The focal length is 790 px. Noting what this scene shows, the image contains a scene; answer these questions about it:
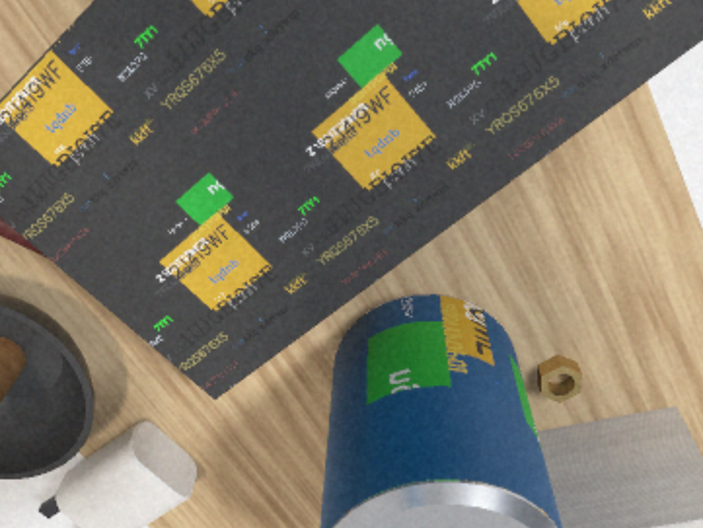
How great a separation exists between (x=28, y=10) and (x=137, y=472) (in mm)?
178

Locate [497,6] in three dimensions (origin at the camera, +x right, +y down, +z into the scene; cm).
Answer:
(4.1, -7.2, 22.2)

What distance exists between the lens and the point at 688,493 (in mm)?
285

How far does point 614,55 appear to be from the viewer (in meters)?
0.227

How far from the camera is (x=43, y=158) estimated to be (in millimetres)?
247

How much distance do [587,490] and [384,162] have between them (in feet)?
0.502

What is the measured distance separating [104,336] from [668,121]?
229mm

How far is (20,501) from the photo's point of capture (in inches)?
14.39

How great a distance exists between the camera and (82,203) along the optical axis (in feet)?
0.832

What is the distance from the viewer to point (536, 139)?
0.239 metres

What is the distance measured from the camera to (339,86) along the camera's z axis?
9.19 inches

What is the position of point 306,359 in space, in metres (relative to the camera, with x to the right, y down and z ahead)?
(-0.018, 0.039, 0.321)

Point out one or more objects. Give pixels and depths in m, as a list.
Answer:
- charger (123, 486): 0.322 m
- nut (559, 388): 0.319 m
- box (322, 104): 0.236 m
- can (435, 486): 0.210 m

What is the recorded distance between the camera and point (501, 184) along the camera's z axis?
24.6cm
